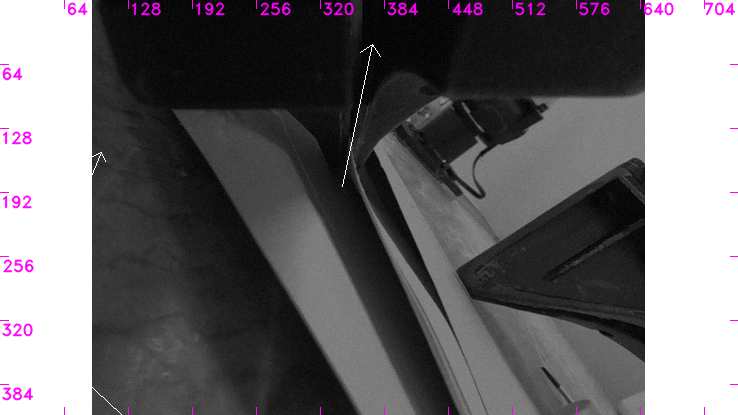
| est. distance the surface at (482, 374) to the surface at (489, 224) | 0.662 m |
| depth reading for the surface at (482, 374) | 0.138 m |
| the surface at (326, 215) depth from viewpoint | 0.098 m |
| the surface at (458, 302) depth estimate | 0.168 m |
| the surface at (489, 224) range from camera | 0.770 m |
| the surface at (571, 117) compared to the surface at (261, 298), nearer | the surface at (261, 298) |
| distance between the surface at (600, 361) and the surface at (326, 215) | 0.651 m |
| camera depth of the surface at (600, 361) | 0.594 m |
